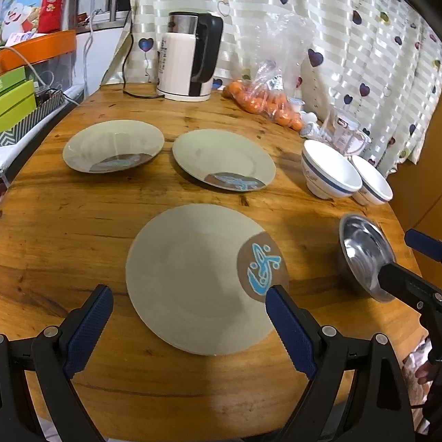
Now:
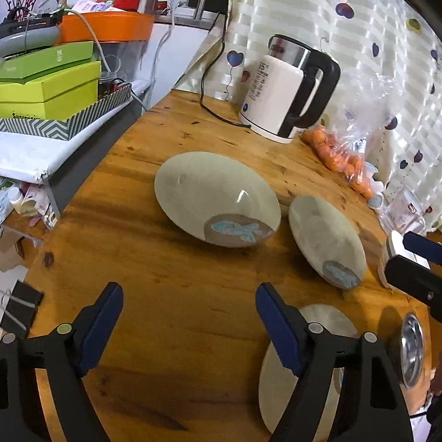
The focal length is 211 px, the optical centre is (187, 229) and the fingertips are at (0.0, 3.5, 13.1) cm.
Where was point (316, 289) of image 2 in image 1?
[208, 196]
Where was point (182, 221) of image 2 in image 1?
[80, 167]
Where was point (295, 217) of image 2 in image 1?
[179, 145]
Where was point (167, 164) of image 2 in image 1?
[74, 137]
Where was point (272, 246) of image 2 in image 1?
[161, 172]
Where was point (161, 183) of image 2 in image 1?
[68, 150]
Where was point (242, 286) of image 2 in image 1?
[125, 200]
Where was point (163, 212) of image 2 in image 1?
[68, 166]
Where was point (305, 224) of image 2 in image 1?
[193, 150]
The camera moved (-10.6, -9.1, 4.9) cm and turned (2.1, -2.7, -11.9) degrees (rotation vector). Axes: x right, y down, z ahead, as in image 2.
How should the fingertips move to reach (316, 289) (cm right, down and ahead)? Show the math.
In image 1: (208, 196)
Lens distortion: too large to triangulate
Depth ≈ 20.3 cm
Right of the camera ≈ 14.9 cm
Down from the camera ≈ 6.9 cm
Offset = (right, down, depth) − fingertips = (14.9, 6.9, 20.3) − (0.0, 3.5, 13.1) = (14.9, 3.4, 7.2) cm
Is that point where the fingertips would close? no
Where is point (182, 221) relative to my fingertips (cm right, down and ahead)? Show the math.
In image 1: (80, 167)
Lens distortion: too large to triangulate
Depth ≈ 19.8 cm
Right of the camera = (x − centre x) × depth ÷ focal length = (182 − 187) × 19.8 ÷ 211 = -0.5 cm
Down from the camera = (y − centre y) × depth ÷ focal length = (221 − 229) × 19.8 ÷ 211 = -0.8 cm
Offset = (right, down, depth) − fingertips = (-0.5, -0.8, 19.8) − (0.0, 3.5, 13.1) = (-0.5, -4.3, 6.7) cm
Is that point where the fingertips would close? no
